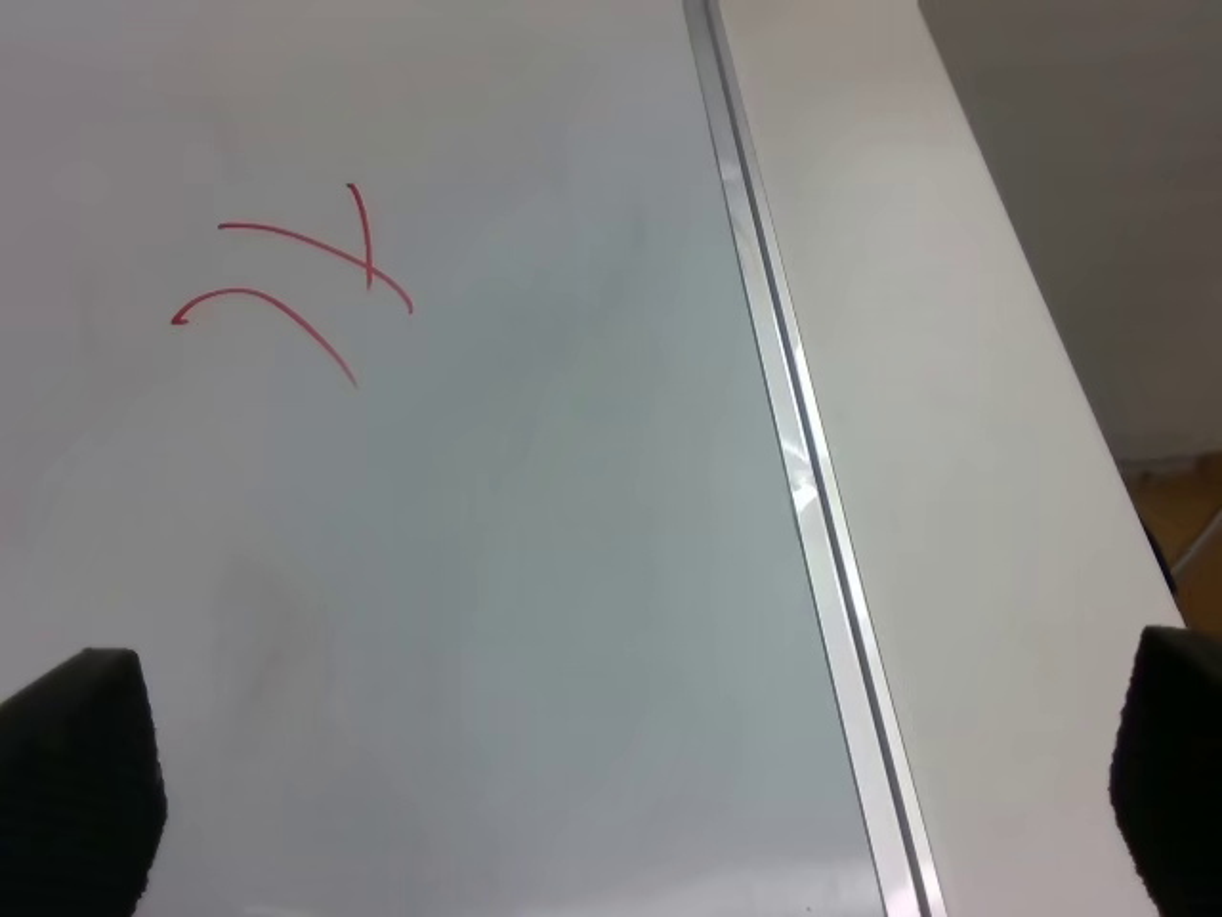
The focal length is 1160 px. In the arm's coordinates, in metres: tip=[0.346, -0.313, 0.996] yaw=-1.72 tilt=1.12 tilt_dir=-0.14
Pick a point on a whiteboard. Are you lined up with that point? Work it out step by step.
Whiteboard: pixel (478, 572)
Spot straight below the gripper: below the picture
Error right in the picture ≈ -0.047 m
Error up in the picture ≈ 0.193 m
Picture right, in the arm's axes = (cos(yaw), sin(yaw)) = (cos(-1.72), sin(-1.72)) = (-0.149, -0.989)
Picture up, in the arm's axes = (-sin(yaw), cos(yaw)) = (0.989, -0.149)
Move = error right · picture right + error up · picture up = -0.047 · (-0.149, -0.989) + 0.193 · (0.989, -0.149) = (0.198, 0.018) m
New position = tip + move = (0.346, -0.313) + (0.198, 0.018) = (0.544, -0.295) m
Length of the move = √(0.198² + 0.018²) = 0.199 m
Lined up (within 0.02 m)? 0.199 ≥ 0.02, so no
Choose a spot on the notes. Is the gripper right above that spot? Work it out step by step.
Notes: pixel (279, 304)
Spot straight below the gripper: below the picture
Error right in the picture ≈ -0.139 m
Error up in the picture ≈ 0.330 m
Picture right, in the arm's axes = (cos(yaw), sin(yaw)) = (cos(-1.72), sin(-1.72)) = (-0.149, -0.989)
Picture up, in the arm's axes = (-sin(yaw), cos(yaw)) = (0.989, -0.149)
Move = error right · picture right + error up · picture up = -0.139 · (-0.149, -0.989) + 0.330 · (0.989, -0.149) = (0.347, 0.088) m
New position = tip + move = (0.346, -0.313) + (0.347, 0.088) = (0.693, -0.225) m
Length of the move = √(0.347² + 0.088²) = 0.358 m
Lined up (within 0.02 m)? 0.358 ≥ 0.02, so no
